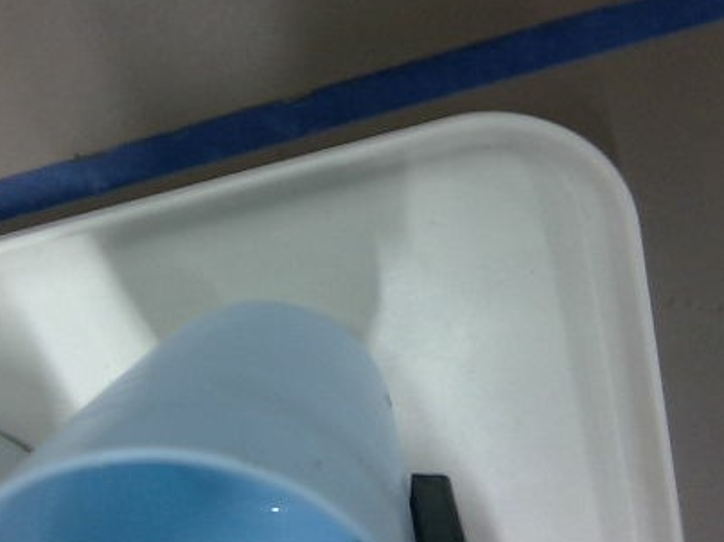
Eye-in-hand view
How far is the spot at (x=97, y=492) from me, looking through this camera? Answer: 17.6 cm
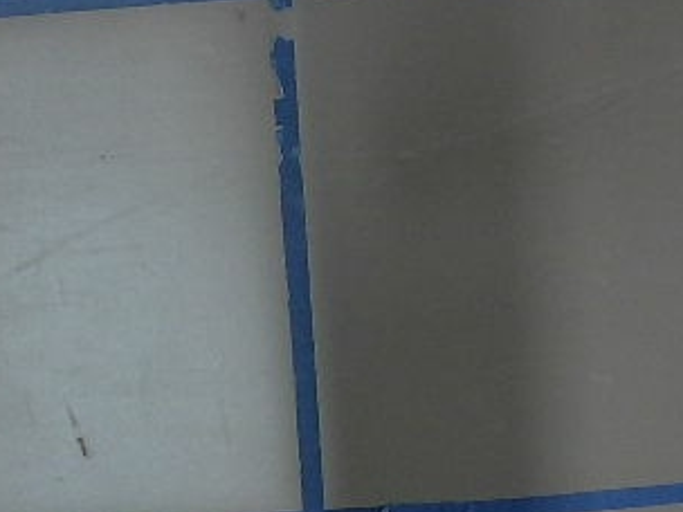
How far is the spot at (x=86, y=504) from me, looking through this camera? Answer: 47.0 cm
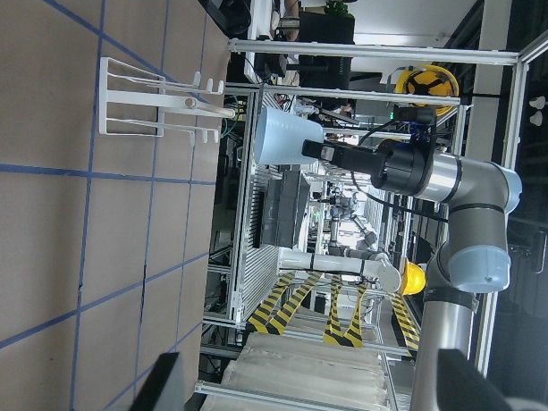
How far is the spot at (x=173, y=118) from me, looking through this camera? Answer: 102.8 cm
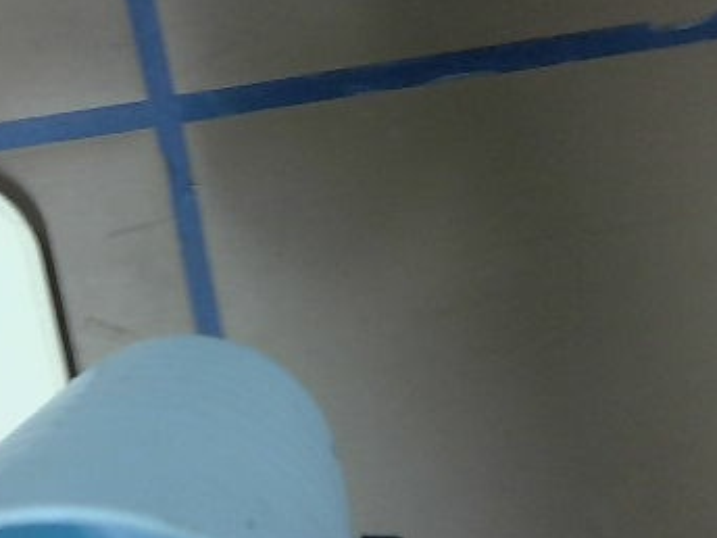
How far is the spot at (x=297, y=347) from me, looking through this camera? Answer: 36.9 cm
